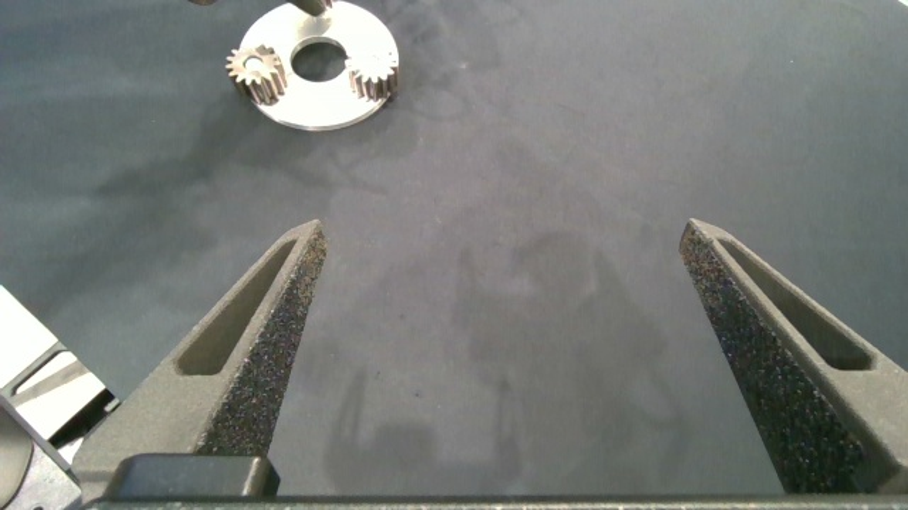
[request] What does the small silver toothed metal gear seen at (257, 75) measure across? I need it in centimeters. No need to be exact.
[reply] Roughly 4 cm
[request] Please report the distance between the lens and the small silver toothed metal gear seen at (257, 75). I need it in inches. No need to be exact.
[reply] Roughly 15 in
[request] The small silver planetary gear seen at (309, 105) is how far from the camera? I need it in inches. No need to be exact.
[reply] Roughly 15 in
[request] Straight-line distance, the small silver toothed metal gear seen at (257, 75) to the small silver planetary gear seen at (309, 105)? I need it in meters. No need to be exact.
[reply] Roughly 0.05 m
